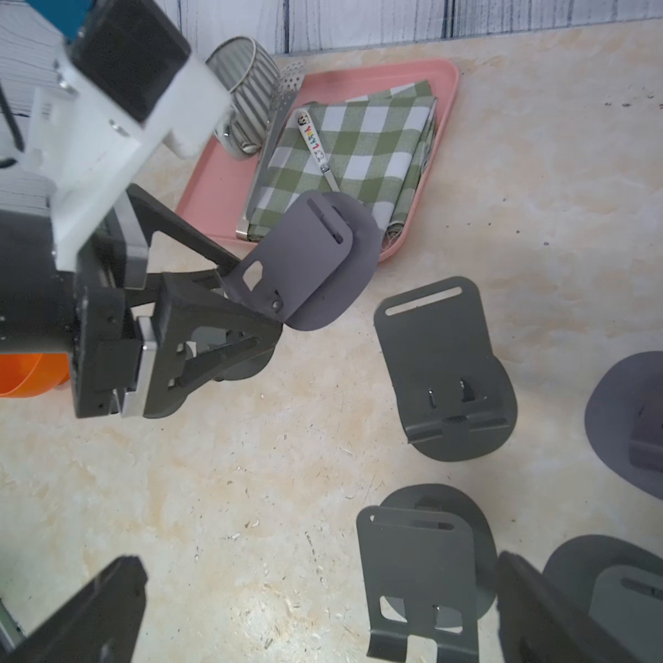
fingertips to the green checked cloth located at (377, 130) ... 384 millimeters
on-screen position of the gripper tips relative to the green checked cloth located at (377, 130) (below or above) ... below
